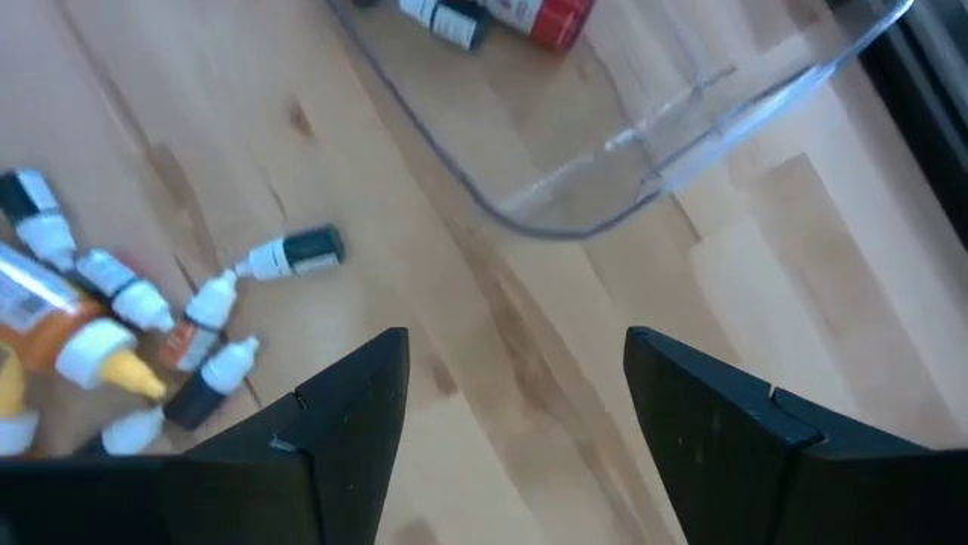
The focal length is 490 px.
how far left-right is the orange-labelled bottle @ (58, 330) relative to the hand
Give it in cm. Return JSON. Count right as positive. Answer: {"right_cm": -18.6}
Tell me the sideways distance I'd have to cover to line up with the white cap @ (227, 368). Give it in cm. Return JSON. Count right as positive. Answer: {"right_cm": -12.6}
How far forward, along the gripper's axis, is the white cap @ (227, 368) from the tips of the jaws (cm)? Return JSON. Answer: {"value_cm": 9.6}
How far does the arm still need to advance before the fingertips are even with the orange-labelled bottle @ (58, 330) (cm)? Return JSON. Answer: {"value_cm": 8.4}
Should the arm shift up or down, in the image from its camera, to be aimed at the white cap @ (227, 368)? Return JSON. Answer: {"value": "down"}
